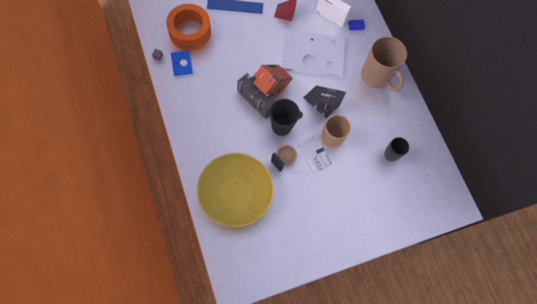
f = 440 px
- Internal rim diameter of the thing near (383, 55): 3.3 inches
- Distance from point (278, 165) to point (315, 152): 4.3 inches
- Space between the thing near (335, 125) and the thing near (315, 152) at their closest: 0.3 inches
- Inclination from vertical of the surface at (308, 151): 90 deg
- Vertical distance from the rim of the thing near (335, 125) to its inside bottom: 2.6 inches
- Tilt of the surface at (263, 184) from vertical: 43 deg
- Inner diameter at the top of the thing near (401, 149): 1.6 inches
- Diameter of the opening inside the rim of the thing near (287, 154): 1.7 inches
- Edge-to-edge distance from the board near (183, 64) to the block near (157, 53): 0.8 inches
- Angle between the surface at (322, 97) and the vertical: 46 deg
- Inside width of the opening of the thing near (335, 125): 2.2 inches
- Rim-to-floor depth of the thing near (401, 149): 2.4 inches
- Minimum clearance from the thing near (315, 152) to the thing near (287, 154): 0.6 inches
